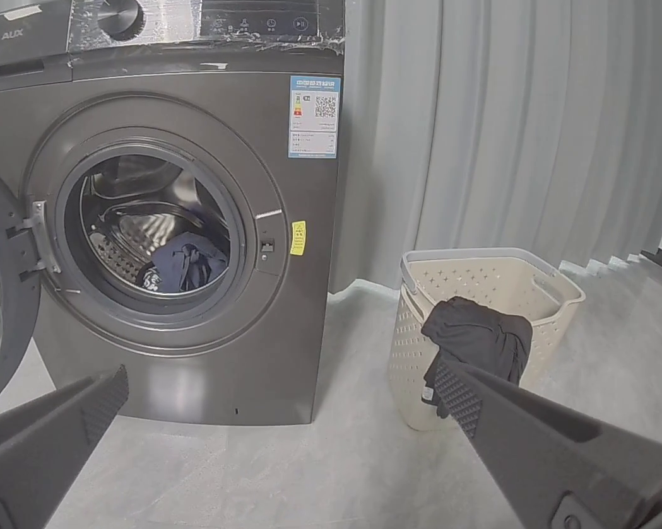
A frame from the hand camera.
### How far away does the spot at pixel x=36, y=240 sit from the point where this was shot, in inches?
16.0 in.

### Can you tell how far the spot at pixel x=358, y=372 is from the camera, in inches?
35.4 in.

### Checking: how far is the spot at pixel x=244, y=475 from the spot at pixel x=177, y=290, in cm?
40.6 cm.

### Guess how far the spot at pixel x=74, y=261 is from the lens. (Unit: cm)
44.8 cm.

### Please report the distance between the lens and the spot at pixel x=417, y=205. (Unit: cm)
110.2 cm.

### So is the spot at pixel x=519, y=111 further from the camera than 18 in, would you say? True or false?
True.

